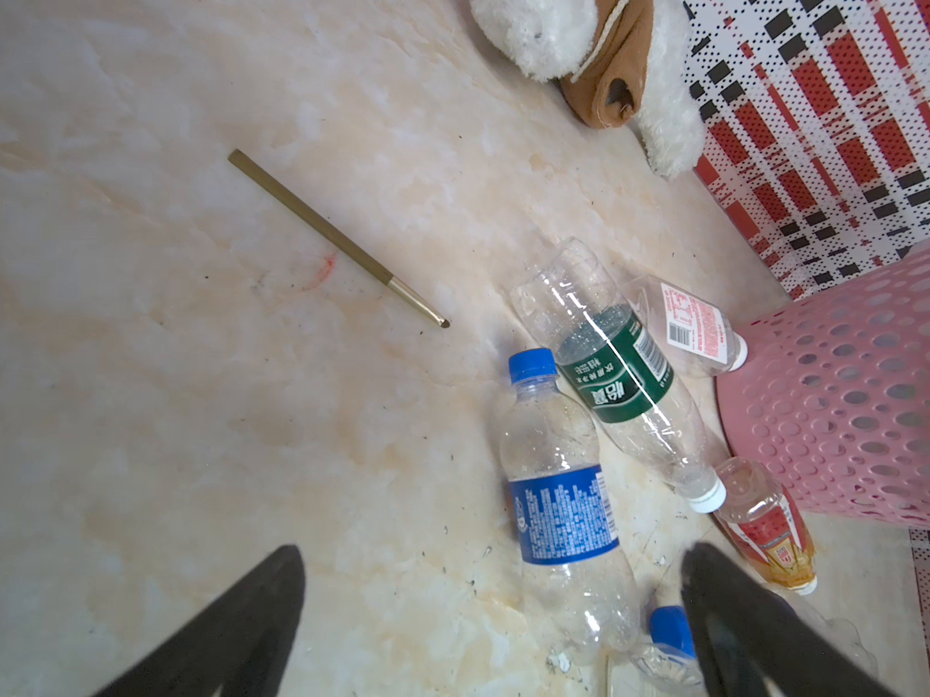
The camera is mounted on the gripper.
how much left or right till im lined up with the thin brown stick
Tell me briefly. About 8.8 cm left.
What's the distance to the thin brown stick from the camera position? Tell me briefly. That's 22.6 cm.
